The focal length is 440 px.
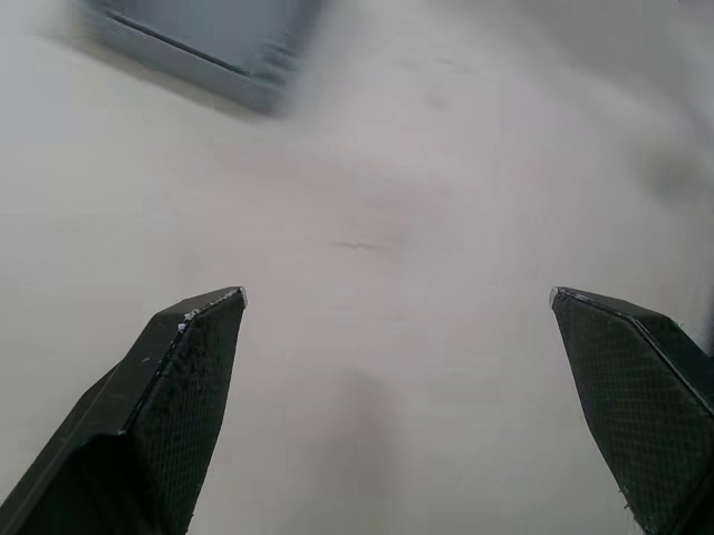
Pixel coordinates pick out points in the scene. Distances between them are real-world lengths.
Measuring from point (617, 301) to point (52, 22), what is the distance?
0.194m

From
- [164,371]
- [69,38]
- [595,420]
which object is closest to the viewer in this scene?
[164,371]

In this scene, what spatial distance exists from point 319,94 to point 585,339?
5.23 inches

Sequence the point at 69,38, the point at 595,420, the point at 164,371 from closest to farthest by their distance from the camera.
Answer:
the point at 164,371, the point at 595,420, the point at 69,38

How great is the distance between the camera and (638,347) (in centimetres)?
7.0

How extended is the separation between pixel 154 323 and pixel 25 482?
27mm

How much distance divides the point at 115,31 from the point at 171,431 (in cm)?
15.2

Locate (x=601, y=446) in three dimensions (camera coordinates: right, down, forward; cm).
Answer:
(4.5, 3.4, 8.0)

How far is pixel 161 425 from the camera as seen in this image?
6.1 centimetres

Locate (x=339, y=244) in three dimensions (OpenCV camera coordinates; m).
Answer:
(-0.006, -0.007, 0.155)

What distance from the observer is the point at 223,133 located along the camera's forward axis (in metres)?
0.157

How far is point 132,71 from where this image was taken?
0.155m

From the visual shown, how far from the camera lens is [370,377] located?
5.54 inches

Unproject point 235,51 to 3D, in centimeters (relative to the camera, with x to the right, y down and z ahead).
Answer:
(-4.6, -8.0, 16.4)

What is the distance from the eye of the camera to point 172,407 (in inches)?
2.51

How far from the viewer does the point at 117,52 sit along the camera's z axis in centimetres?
15.5

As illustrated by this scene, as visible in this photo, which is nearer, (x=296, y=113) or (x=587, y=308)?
(x=587, y=308)

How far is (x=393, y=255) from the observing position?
0.523 feet

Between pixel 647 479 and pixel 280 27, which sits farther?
pixel 280 27

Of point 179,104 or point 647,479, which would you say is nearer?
point 647,479

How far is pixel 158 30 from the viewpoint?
0.158 meters

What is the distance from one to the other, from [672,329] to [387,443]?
3.41 inches
